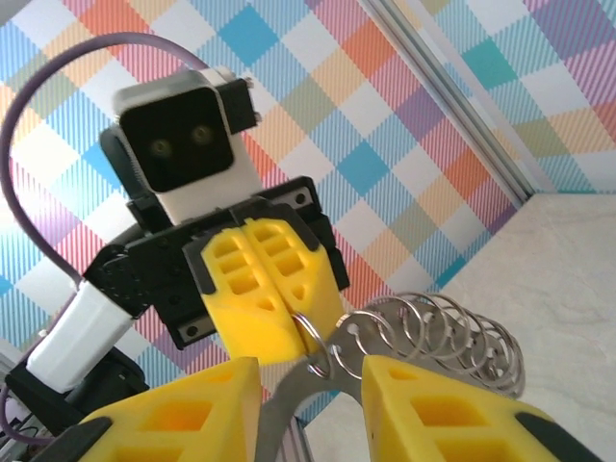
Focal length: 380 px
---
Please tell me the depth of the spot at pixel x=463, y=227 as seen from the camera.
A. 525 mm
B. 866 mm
B.
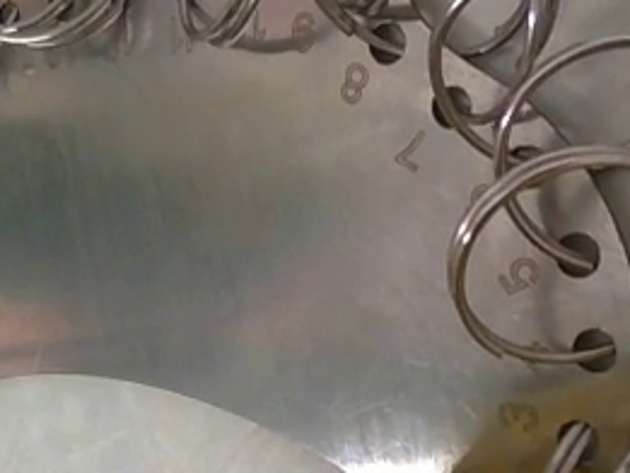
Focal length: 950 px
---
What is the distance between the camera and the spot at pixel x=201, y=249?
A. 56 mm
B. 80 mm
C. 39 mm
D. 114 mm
D.
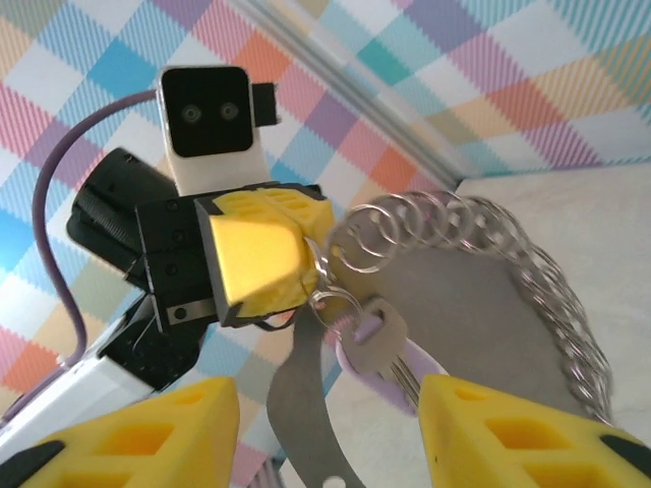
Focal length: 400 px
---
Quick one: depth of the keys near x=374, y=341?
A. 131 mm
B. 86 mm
A.
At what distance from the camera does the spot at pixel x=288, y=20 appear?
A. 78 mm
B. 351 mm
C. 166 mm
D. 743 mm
D.
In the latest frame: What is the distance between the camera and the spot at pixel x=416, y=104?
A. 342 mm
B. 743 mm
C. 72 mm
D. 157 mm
B.
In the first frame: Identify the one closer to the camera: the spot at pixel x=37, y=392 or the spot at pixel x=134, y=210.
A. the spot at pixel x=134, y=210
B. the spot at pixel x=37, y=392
A.
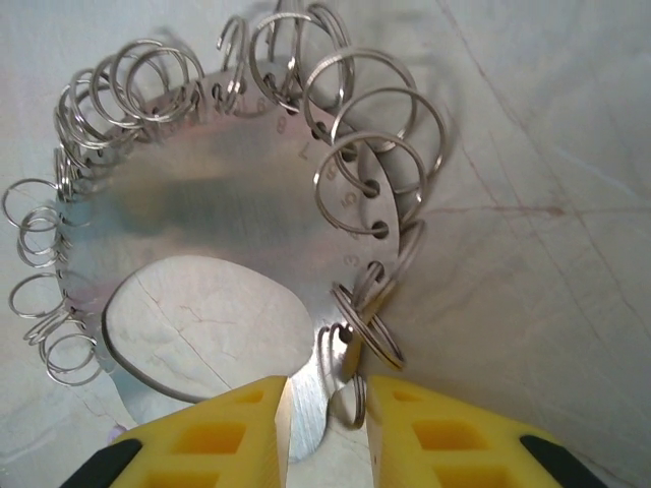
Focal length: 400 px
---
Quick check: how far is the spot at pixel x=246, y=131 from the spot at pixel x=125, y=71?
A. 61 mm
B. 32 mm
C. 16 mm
A.
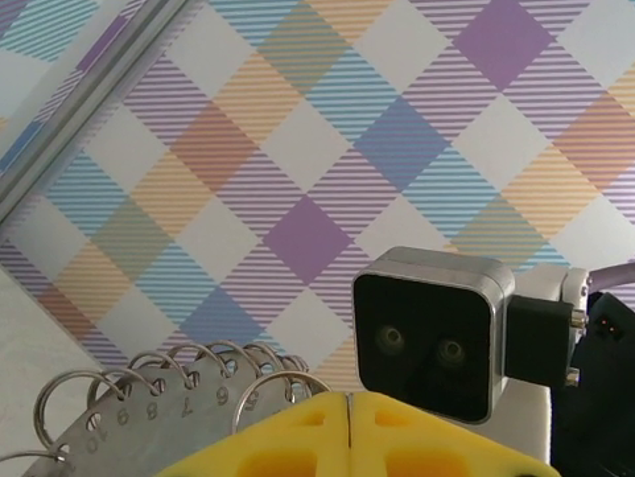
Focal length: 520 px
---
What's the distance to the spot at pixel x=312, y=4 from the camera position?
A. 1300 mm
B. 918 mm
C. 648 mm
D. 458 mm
C.
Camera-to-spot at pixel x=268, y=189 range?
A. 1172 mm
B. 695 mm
B.
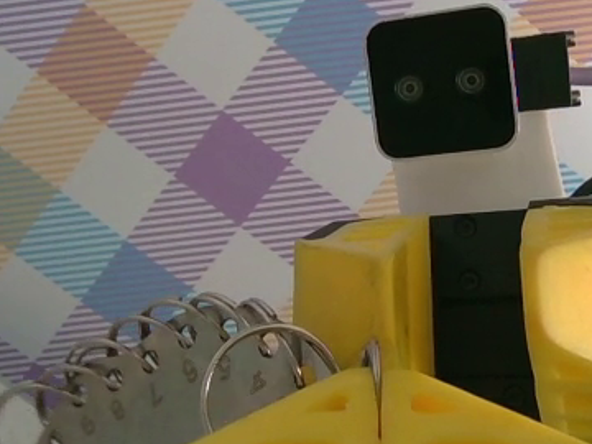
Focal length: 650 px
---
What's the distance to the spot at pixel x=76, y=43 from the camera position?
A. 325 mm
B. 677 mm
B.
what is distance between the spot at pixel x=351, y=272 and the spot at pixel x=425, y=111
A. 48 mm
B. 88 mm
B.
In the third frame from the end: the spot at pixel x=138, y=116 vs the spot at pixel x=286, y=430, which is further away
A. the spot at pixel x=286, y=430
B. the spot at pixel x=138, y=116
B.
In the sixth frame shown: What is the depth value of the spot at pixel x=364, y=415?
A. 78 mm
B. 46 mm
A.
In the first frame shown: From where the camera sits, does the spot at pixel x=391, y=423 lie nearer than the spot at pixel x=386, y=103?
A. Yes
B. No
A.
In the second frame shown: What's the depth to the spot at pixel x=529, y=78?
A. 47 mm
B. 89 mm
B.
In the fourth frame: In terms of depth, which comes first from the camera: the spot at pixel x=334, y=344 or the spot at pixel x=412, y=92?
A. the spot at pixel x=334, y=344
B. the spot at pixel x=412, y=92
B.
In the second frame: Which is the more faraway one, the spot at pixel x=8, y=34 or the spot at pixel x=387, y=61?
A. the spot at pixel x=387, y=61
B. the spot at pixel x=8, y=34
B.
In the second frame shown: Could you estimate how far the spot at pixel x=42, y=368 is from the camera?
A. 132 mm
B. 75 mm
A.
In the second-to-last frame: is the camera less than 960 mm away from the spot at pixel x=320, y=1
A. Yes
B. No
A.
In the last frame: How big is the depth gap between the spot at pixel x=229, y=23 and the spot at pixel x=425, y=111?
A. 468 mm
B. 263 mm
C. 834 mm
A.
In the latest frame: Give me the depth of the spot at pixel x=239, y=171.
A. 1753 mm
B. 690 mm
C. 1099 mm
B.
